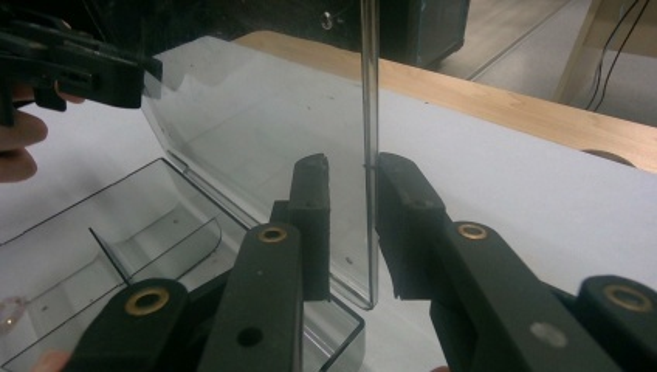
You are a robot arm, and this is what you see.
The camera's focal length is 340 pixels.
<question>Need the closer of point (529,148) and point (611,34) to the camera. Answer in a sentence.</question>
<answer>Of point (529,148) and point (611,34), nearest the camera position is point (529,148).</answer>
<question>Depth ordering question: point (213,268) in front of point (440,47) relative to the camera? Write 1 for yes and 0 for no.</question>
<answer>1</answer>
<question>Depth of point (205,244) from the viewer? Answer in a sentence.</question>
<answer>Point (205,244) lies at roughly 21.5 centimetres from the camera.</answer>
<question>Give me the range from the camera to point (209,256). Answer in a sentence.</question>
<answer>Point (209,256) is at a depth of 22.0 centimetres.</answer>
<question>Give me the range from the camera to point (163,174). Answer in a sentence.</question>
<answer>From where the picture was taken, point (163,174) is about 23.6 centimetres away.</answer>
